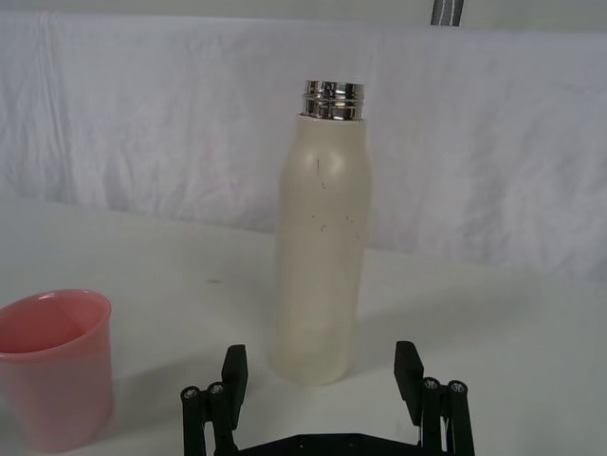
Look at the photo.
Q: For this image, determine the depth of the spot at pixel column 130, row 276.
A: 0.451 m
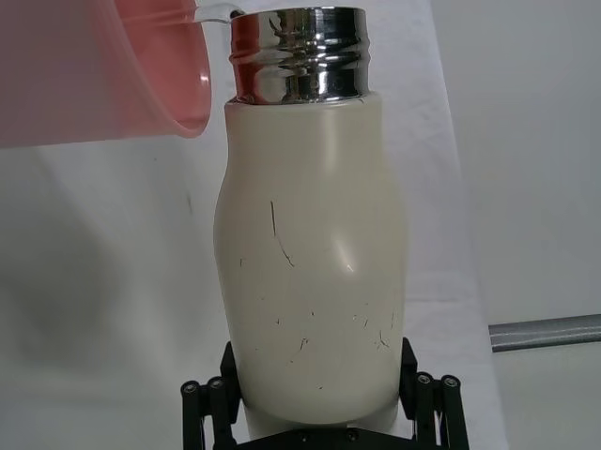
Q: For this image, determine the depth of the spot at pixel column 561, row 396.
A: 0.626 m
